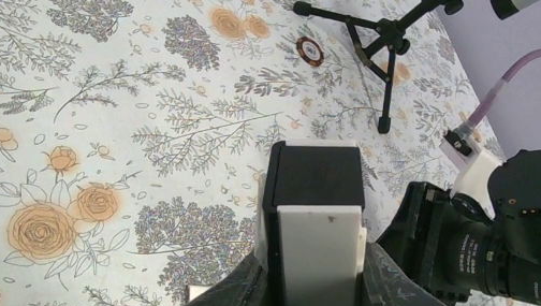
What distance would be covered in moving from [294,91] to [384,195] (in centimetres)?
16.1

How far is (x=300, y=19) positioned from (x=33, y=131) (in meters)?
0.35

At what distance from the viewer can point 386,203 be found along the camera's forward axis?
532 millimetres

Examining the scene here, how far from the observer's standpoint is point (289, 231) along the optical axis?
0.10 meters

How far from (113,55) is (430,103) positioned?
0.47m

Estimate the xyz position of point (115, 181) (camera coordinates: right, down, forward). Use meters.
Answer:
(-0.115, 0.023, 0.364)

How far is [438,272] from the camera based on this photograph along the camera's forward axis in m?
0.36

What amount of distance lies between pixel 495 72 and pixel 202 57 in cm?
58.0

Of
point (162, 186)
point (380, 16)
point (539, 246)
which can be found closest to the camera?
point (539, 246)

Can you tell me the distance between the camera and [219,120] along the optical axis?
44.7cm

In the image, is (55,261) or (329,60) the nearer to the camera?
(55,261)

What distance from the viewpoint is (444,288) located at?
361 mm

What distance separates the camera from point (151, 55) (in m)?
0.44

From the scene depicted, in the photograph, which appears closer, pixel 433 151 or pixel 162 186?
pixel 162 186

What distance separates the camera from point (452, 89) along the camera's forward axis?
76.0cm

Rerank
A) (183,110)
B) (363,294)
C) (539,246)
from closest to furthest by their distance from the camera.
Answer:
1. (363,294)
2. (539,246)
3. (183,110)

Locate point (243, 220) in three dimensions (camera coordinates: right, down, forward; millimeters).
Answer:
(-23, 60, 410)

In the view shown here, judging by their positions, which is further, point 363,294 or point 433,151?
point 433,151

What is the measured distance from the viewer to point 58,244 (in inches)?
12.69

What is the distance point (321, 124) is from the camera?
1.736ft

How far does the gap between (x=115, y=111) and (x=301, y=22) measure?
0.29m

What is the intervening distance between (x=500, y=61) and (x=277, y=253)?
0.82m

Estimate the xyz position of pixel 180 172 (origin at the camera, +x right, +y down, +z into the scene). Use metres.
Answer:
(-0.074, 0.017, 0.399)
